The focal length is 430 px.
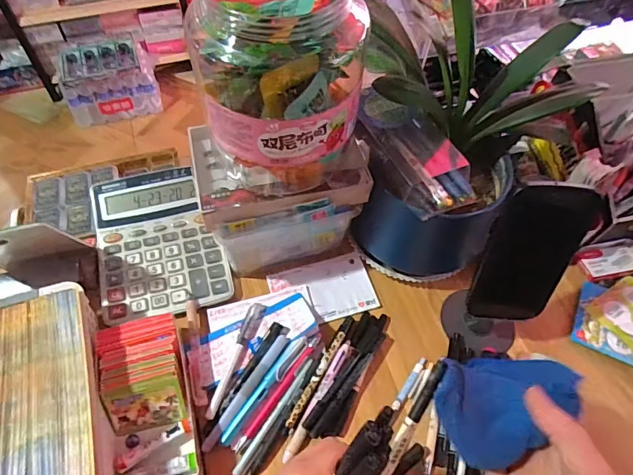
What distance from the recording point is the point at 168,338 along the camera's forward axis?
1.486 ft

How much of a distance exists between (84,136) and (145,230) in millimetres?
1389

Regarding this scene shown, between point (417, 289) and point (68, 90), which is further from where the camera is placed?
point (68, 90)

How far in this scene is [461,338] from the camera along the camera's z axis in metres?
0.51

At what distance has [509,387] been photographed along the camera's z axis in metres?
0.34

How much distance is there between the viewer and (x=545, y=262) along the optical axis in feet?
1.53

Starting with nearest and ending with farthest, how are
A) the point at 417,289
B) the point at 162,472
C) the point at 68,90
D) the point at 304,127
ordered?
the point at 304,127 → the point at 162,472 → the point at 417,289 → the point at 68,90

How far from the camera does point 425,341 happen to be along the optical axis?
1.696ft

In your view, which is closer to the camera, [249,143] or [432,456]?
[249,143]

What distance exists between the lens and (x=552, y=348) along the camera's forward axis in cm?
52.1

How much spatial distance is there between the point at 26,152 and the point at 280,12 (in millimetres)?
1645

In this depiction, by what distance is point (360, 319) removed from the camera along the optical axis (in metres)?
0.52

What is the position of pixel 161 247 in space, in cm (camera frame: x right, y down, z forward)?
(-19.7, 1.3, 53.8)

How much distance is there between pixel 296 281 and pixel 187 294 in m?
0.14

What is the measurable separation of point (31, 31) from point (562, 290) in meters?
1.82

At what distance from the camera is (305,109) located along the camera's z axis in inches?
13.83

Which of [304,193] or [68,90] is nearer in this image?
[304,193]

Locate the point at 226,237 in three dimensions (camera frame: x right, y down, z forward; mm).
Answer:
(-97, 0, 462)

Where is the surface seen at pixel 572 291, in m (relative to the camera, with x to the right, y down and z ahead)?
(0.320, 0.068, 0.558)

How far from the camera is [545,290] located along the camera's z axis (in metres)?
0.46

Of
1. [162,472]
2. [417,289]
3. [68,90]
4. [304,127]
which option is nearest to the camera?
[304,127]

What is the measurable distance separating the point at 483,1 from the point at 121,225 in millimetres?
506

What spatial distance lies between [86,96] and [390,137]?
152.3 centimetres
